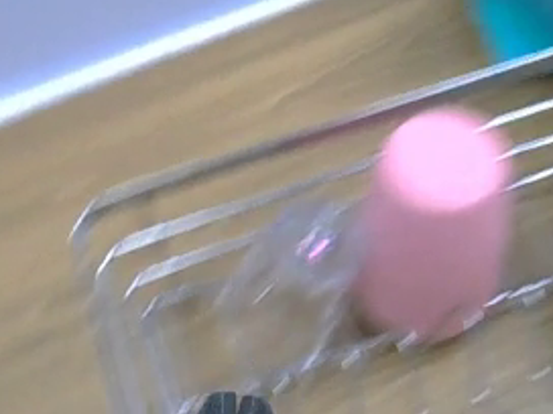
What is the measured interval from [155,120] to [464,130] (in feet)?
0.794

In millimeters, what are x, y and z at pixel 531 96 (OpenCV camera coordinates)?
(163, -69, 522)

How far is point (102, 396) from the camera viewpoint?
44.0 centimetres

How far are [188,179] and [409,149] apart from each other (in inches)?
7.57

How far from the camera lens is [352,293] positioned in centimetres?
39.8

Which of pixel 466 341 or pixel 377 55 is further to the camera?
pixel 377 55

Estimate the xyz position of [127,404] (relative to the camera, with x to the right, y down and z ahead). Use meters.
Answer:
(-0.084, 0.111, 0.436)

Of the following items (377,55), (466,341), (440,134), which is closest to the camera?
(440,134)

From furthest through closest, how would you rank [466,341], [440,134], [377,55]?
[377,55] → [466,341] → [440,134]

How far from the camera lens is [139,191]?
50.4cm

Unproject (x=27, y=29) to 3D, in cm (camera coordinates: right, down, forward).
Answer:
(-15.5, -10.9, 51.0)

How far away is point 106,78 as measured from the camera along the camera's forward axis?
1.815ft

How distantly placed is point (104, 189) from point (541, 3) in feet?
0.949

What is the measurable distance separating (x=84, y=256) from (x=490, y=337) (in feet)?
0.805

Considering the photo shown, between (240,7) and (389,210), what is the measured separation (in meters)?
0.267

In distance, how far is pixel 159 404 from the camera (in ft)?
1.427

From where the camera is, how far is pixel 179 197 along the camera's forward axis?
50.3cm

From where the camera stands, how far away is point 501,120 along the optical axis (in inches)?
19.84

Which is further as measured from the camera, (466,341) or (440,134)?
(466,341)

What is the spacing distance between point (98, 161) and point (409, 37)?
22.3cm

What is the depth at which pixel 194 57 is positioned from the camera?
0.557 m

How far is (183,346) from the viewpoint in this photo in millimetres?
452
